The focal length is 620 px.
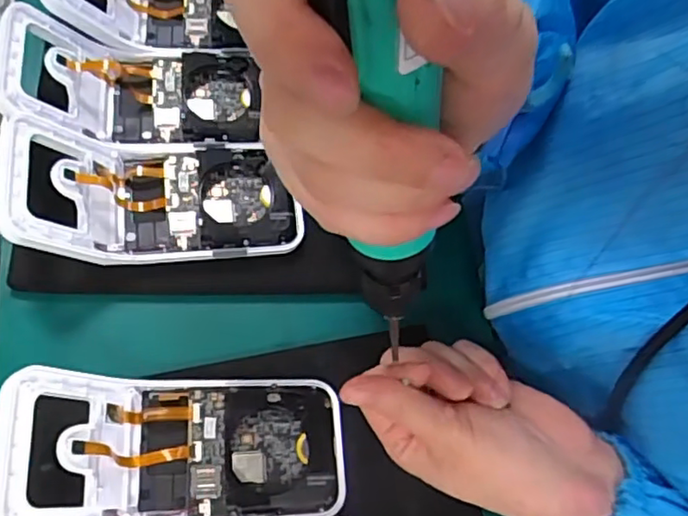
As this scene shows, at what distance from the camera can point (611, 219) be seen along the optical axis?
287 mm

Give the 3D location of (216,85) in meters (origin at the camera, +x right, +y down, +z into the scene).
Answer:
(-0.086, -0.115, 0.414)

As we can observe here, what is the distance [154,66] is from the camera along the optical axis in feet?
1.356

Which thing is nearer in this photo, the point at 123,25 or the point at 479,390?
the point at 479,390

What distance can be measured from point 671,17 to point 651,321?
4.85 inches

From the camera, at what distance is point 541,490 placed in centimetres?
28.2

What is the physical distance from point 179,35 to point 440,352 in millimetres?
286

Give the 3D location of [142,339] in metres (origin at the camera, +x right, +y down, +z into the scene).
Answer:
(-0.120, 0.049, 0.359)

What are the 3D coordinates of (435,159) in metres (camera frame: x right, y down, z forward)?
(0.022, -0.024, 0.155)

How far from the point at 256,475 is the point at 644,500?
18.2 centimetres

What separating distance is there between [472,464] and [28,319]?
0.259 m

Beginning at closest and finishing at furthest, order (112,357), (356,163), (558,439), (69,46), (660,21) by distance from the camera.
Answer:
(356,163) → (660,21) → (558,439) → (112,357) → (69,46)

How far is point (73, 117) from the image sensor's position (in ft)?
1.212

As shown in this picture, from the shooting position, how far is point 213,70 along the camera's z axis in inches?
16.40

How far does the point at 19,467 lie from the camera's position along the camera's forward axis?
26.3 centimetres

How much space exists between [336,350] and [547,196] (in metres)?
0.142

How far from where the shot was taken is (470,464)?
284 mm

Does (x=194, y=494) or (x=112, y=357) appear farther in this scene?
(x=112, y=357)

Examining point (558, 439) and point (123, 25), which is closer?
point (558, 439)

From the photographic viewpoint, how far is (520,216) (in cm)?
32.5

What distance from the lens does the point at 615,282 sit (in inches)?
11.39

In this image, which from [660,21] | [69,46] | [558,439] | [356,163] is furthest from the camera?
[69,46]

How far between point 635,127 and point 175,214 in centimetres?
24.4
